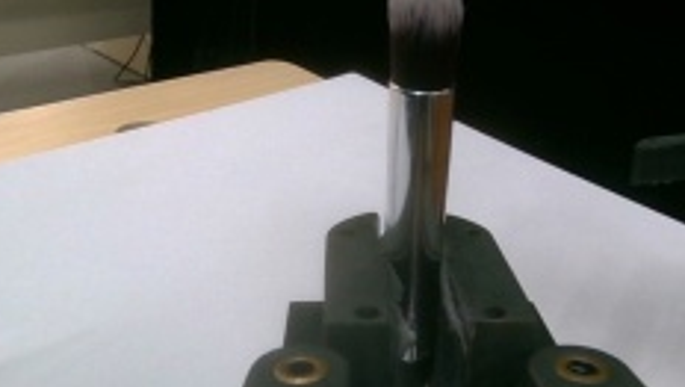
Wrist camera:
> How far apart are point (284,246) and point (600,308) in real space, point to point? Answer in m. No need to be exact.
~0.20 metres
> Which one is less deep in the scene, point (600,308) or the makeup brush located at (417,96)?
The makeup brush located at (417,96) is the nearer one.
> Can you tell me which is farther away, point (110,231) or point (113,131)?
The farther one is point (113,131).
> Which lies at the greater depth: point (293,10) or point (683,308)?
That's point (293,10).
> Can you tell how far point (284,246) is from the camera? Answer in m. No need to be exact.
I'd estimate 0.39 metres.
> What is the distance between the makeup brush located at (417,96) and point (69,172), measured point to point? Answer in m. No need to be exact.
It's about 0.38 metres.
